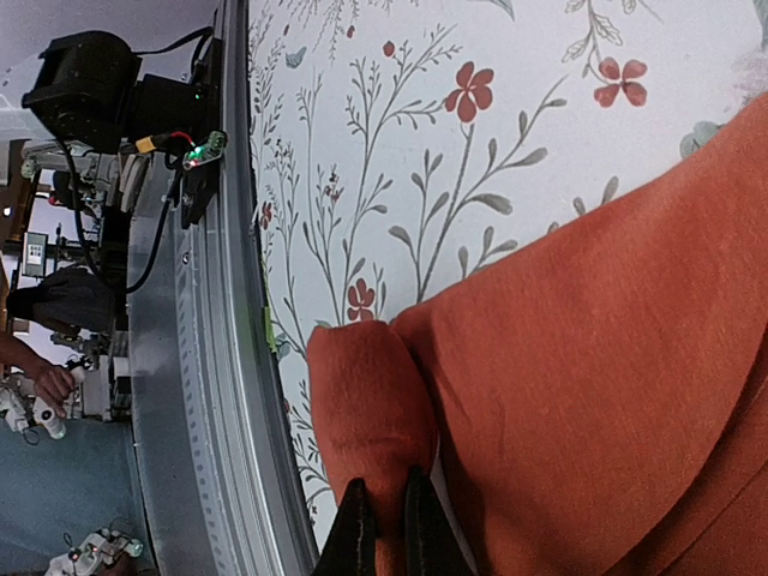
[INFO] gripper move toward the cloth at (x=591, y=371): 36 millimetres to the right / 44 millimetres up / 8 millimetres back.
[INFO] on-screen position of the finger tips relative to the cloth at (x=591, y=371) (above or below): Below.
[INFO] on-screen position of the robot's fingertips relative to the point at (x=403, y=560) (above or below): Above.
